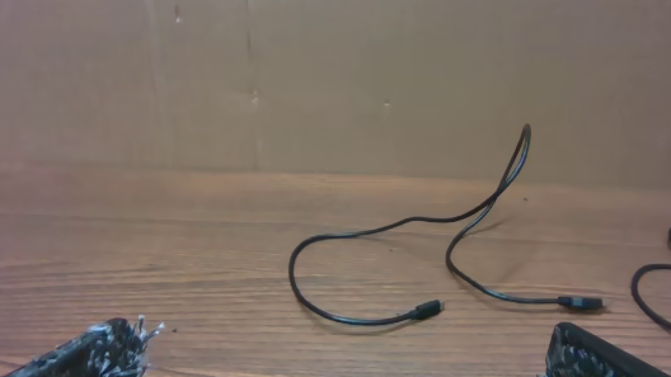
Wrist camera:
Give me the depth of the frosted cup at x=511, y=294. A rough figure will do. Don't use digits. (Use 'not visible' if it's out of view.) not visible
Locate a brown wall with one point. (Use 'not visible' if it's out of view.) x=352, y=53
